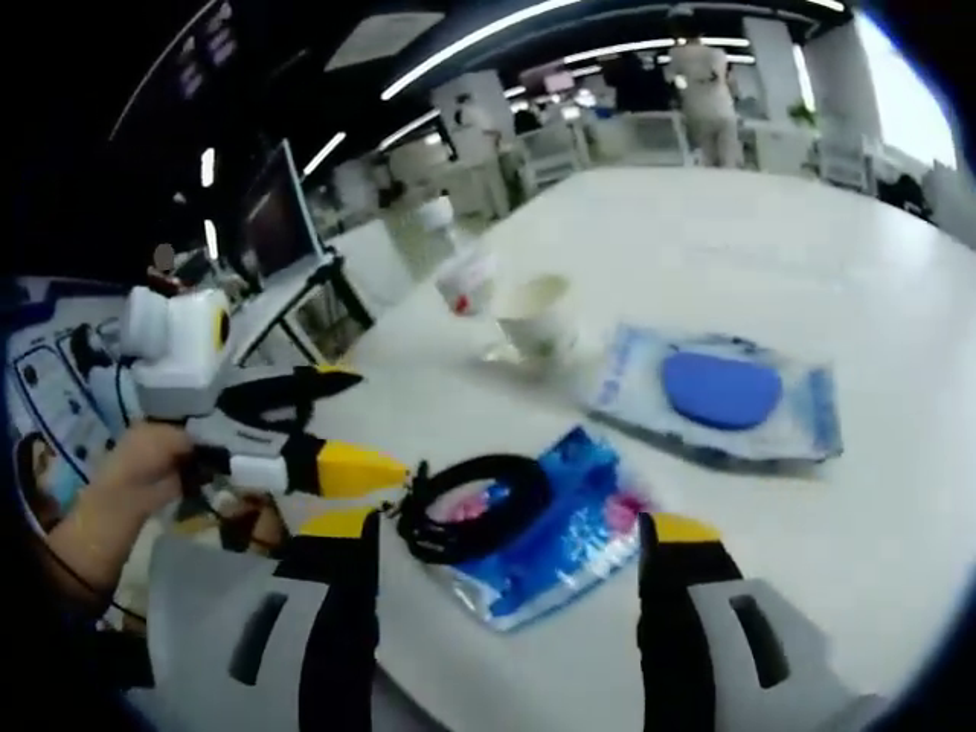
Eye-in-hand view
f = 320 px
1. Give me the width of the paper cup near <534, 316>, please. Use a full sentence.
The paper cup near <534, 316> is roughly 5.5 cm across.
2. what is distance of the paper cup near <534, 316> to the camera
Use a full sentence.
Measured from the camera, the paper cup near <534, 316> is 24.4 cm away.
